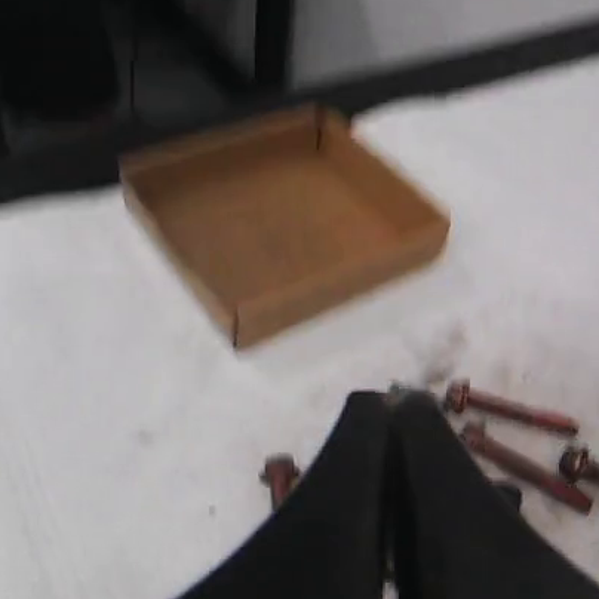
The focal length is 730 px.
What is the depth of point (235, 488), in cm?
35.4
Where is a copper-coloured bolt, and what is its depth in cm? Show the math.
Position in the image: (518, 466)
Edges: (463, 429), (588, 511)
Span in the image = sqrt((588 - 463)^2 + (511 - 429)^2) = 149 px
Physical span ≈ 7.2 cm
Depth = focal length * physical span / span in the image = 730 * 7.2 / 149 = 35.3 cm
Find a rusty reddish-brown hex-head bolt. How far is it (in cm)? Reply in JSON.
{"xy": [577, 466], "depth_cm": 37.4}
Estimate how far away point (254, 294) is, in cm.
44.1
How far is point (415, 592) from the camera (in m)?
0.077
